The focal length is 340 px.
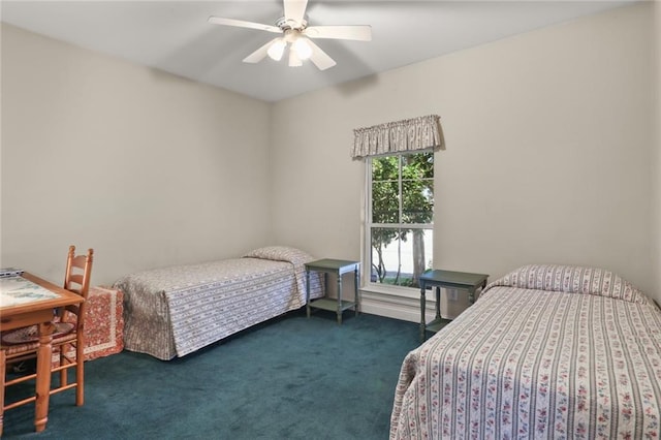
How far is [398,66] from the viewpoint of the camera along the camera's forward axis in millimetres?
3711

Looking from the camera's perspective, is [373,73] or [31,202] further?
[373,73]

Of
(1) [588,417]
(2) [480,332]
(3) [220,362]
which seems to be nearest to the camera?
(1) [588,417]

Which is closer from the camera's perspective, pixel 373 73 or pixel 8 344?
pixel 8 344

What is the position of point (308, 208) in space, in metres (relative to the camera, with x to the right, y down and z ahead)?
(-0.29, -0.16, 4.53)

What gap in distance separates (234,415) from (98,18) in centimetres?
311

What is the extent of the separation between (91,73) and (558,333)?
415 cm

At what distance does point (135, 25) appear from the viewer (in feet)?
9.27

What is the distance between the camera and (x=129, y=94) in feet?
11.4

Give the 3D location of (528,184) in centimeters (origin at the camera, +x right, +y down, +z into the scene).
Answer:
(174, -31, 304)

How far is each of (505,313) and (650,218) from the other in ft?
5.06

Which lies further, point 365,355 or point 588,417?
point 365,355

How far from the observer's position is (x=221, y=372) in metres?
2.62

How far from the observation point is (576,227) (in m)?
2.83

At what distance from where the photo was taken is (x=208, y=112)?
418cm

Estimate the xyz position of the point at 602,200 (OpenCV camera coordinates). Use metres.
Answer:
(2.16, -0.15, 2.73)

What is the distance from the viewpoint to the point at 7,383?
1892 millimetres

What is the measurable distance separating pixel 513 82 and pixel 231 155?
10.7ft

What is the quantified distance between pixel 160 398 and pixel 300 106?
11.9 ft

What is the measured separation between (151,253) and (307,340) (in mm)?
1900

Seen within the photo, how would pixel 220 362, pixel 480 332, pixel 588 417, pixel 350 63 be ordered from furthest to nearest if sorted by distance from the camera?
pixel 350 63 > pixel 220 362 > pixel 480 332 > pixel 588 417

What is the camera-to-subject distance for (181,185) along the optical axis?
13.0 feet

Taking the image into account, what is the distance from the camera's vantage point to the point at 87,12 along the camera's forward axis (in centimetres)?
265
